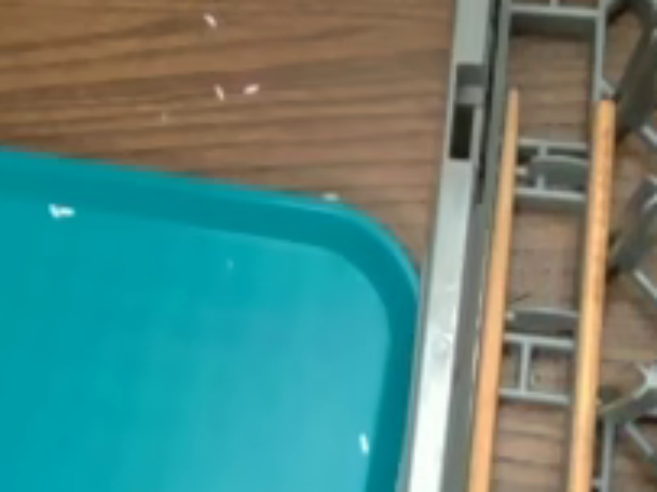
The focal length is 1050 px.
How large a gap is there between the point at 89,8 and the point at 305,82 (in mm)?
101

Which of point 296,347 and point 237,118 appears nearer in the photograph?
point 296,347

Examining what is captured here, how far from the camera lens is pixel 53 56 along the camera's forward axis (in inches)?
17.06

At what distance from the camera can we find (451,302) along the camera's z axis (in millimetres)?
286

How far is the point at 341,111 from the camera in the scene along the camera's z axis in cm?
41.2

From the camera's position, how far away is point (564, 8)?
39.3cm

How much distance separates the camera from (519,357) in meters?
0.365

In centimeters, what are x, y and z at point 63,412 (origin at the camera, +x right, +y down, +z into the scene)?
(-10.0, 6.2, 39.2)

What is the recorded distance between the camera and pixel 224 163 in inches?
16.25

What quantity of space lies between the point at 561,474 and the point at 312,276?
112mm

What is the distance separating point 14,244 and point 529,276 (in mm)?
198

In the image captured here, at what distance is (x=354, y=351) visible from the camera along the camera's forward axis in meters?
0.385

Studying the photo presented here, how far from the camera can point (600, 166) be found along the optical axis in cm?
36.8

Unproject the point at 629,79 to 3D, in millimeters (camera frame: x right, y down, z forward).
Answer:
(102, -57, 361)

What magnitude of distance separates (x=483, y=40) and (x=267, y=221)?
0.125 m

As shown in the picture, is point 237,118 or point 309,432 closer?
point 309,432

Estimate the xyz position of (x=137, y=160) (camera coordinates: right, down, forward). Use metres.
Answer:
(-0.077, -0.035, 0.417)

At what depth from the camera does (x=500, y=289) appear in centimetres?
36.6

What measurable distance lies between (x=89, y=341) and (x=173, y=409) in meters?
0.043

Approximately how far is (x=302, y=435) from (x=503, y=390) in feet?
0.240
